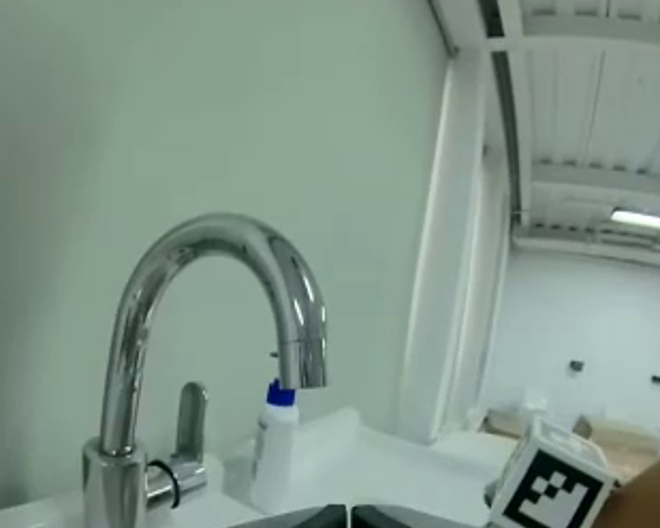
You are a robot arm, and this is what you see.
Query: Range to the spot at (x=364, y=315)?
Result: Approximately 79.8 centimetres
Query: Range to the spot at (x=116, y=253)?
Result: Approximately 31.1 centimetres
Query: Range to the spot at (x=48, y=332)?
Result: Approximately 24.6 centimetres
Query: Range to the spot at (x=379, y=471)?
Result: Approximately 43.2 centimetres
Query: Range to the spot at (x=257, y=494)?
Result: Approximately 27.5 centimetres
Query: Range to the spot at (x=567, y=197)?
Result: Approximately 294.6 centimetres
